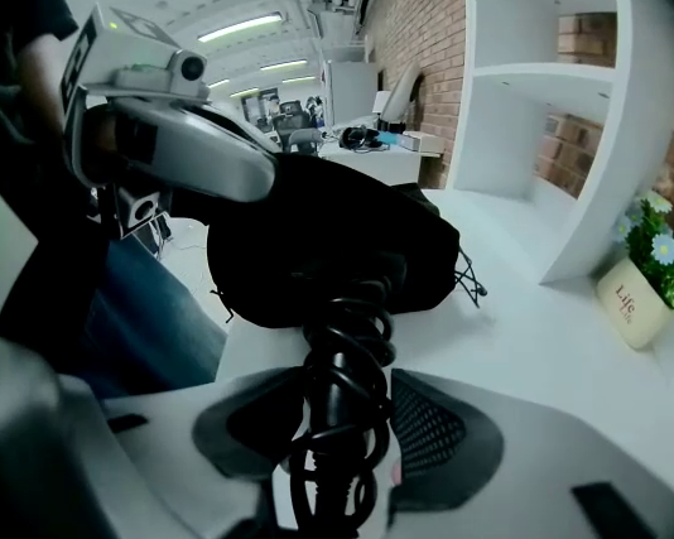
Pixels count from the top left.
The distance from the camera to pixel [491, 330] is 0.15 m.
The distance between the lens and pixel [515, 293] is 0.17 m.
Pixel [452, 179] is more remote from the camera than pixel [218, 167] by 0.28 m.
